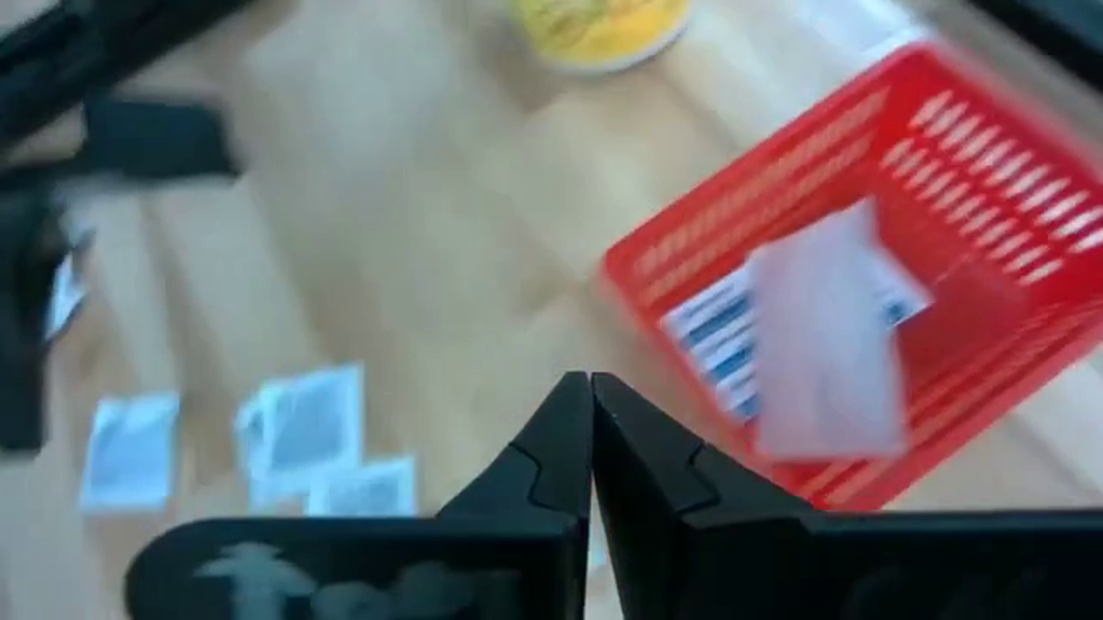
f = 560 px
If a scanner swept across the photo starting from its left edge, which would it reach first, the plain white packet at (829, 364) or the thin white packet at (131, 446)?
1: the plain white packet
2: the thin white packet
2: the thin white packet
Would light from a torch held at the thin white packet at (131, 446) have to travel right or left across the picture to reach the plain white packet at (829, 364)?
1: right
2: left
1: right
